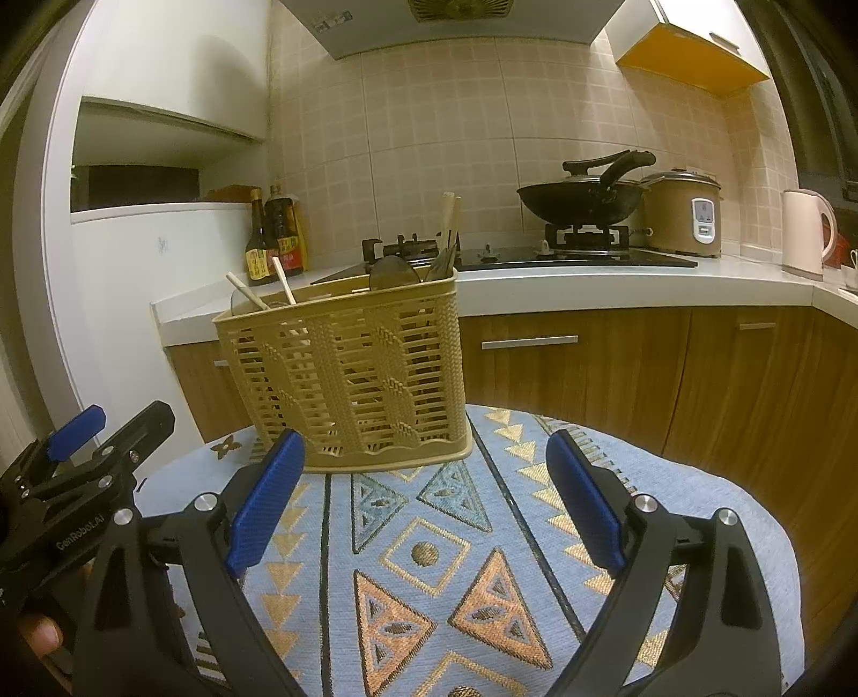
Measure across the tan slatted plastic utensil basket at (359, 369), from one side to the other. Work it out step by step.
True size ~ 16.5 cm
Edges: (333, 280), (352, 470)
Apparent size = sqrt((352 - 333)**2 + (470 - 280)**2) = 191 px
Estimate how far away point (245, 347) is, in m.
0.222
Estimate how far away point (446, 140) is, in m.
0.874
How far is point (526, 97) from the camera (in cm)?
78.9
